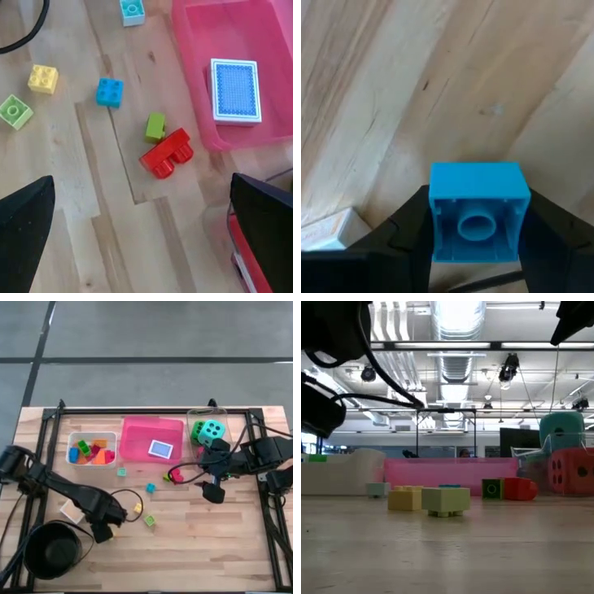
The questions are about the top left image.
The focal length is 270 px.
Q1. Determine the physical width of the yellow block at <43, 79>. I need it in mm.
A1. roughly 36 mm

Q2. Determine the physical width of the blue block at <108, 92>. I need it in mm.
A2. roughly 34 mm

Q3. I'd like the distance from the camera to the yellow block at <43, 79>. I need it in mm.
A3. roughly 353 mm

